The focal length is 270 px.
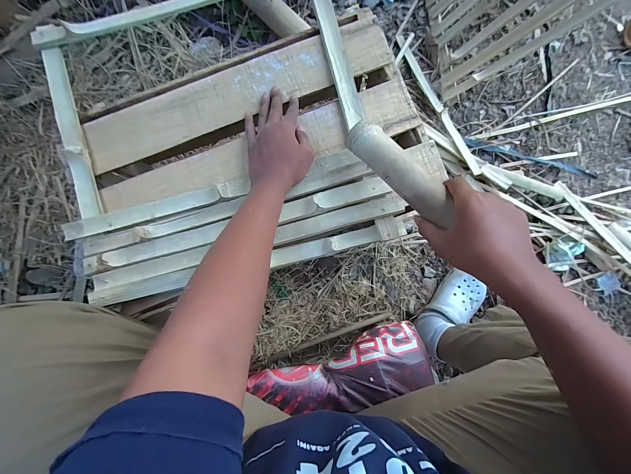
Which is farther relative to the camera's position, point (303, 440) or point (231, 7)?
point (231, 7)

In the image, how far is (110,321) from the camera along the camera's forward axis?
38.6 cm

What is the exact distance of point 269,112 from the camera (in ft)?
1.432

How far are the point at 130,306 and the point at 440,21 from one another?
1061 millimetres

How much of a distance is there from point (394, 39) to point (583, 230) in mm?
757

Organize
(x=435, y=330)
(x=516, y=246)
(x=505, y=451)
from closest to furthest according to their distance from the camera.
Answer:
1. (x=516, y=246)
2. (x=505, y=451)
3. (x=435, y=330)

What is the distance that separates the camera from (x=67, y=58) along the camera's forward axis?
2.585 ft

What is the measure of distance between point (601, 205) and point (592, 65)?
0.411m

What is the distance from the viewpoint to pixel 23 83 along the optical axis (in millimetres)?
812

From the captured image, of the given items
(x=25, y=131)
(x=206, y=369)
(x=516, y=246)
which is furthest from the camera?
(x=25, y=131)

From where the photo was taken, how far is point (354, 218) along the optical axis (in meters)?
0.412

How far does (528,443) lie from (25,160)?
4.216ft

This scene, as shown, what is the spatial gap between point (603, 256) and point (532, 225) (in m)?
0.206

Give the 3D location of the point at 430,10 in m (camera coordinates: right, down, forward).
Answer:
(0.347, -0.684, 0.811)

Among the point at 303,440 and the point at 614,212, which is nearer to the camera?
the point at 303,440

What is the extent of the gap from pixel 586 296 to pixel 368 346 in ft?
2.194

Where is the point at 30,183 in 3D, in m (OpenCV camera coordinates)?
(-0.832, -0.155, 0.785)

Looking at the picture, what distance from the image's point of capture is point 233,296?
0.247 m

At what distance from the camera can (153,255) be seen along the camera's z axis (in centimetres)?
43.3

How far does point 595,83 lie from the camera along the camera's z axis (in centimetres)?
78.2

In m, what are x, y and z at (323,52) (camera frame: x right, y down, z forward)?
(0.014, -0.314, 0.458)

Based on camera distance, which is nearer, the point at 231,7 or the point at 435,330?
the point at 435,330

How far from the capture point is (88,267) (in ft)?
1.375
